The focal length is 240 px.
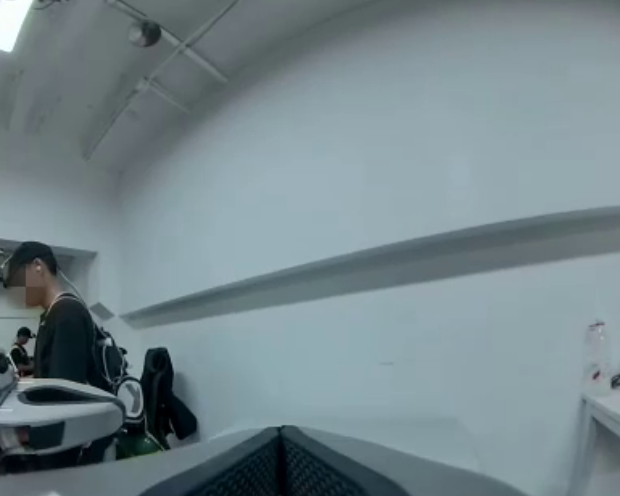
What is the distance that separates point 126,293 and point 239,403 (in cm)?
154.0

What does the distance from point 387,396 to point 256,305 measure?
0.87 m

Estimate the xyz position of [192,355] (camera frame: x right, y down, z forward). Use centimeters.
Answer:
(-86.6, 75.8, 153.1)

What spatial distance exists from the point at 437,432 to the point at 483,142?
1.17 m

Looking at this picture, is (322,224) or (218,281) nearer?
(322,224)

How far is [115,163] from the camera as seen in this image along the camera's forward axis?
230.4 centimetres

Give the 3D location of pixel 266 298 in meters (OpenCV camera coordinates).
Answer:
(-0.249, 0.286, 1.357)

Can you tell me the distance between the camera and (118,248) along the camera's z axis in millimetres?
2124

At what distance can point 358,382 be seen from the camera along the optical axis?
1.03 meters

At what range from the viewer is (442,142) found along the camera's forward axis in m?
1.00

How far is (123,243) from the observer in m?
2.07

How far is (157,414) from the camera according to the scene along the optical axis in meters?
1.14

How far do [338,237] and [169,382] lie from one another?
4.771 ft

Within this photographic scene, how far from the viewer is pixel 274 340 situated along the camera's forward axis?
4.172 feet

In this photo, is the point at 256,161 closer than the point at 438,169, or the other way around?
the point at 438,169

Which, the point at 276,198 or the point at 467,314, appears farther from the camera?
the point at 276,198

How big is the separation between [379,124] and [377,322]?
92.3 cm

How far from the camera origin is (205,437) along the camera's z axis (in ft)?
4.35

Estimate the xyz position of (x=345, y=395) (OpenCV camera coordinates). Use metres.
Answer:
(0.188, 0.703, 1.034)

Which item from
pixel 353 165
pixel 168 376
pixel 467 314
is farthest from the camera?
pixel 168 376

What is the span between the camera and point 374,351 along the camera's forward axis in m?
1.04

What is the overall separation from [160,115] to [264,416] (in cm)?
262.5

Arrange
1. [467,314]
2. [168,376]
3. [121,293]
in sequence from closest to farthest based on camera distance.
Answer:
[467,314], [168,376], [121,293]
